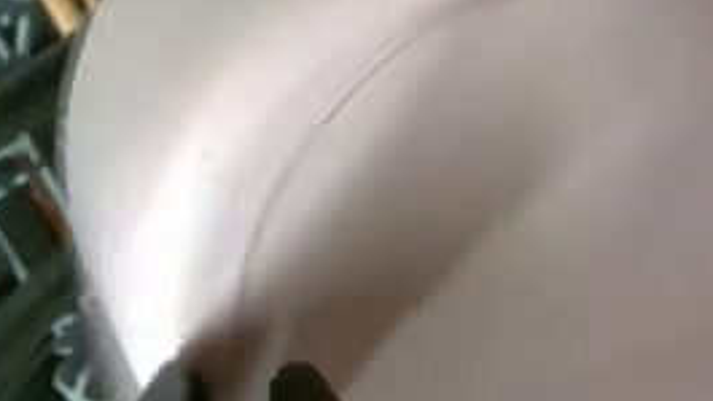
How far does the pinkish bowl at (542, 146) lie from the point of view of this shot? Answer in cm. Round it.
That's 9 centimetres.
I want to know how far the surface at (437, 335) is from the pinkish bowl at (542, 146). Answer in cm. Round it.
~2 centimetres
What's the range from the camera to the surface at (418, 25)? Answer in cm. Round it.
8 centimetres, roughly.
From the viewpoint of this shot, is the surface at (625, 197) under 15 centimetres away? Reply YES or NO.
YES
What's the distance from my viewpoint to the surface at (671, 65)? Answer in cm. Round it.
Maybe 9 centimetres.
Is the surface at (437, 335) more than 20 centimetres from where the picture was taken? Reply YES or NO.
NO
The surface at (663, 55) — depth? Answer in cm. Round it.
It's 9 centimetres away.
